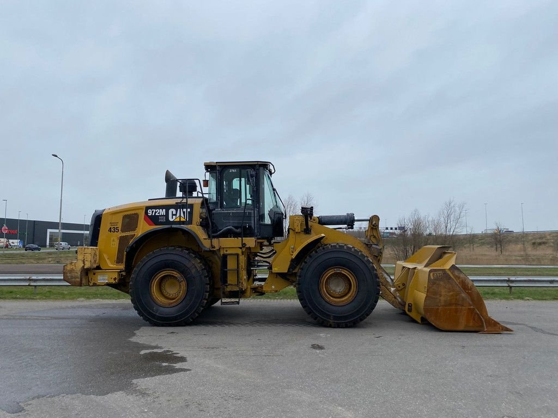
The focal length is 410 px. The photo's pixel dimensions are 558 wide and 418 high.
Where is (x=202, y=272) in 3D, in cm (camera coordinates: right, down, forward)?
(-133, 111, 715)

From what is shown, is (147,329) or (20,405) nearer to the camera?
(20,405)

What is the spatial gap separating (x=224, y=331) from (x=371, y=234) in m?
3.29

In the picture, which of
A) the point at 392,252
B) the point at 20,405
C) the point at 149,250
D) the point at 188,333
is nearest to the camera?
the point at 20,405

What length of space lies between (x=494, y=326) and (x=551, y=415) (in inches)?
124

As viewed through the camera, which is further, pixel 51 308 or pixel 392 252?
pixel 392 252

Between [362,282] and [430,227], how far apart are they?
83.0 ft

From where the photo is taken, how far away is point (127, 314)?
27.6 ft

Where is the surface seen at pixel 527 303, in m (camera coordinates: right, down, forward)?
(5.98, 2.27, 9.91)

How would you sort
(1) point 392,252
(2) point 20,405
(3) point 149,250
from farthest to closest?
(1) point 392,252 > (3) point 149,250 > (2) point 20,405

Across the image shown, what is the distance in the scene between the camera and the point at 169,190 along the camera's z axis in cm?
841

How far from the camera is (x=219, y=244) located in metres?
7.35

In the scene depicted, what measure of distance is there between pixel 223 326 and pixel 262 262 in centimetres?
138

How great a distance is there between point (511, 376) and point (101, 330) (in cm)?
594

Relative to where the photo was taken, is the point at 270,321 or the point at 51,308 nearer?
the point at 270,321

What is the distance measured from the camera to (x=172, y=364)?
4918 mm

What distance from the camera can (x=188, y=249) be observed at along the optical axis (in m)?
7.63

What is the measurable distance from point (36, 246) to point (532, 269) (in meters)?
54.8

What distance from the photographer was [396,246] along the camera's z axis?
92.1ft

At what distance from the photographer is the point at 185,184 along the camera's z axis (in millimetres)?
7559

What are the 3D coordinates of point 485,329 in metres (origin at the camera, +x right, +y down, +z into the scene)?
(3.21, 1.87, 6.40)

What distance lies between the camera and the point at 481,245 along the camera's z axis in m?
56.1

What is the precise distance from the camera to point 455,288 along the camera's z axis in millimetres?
6402
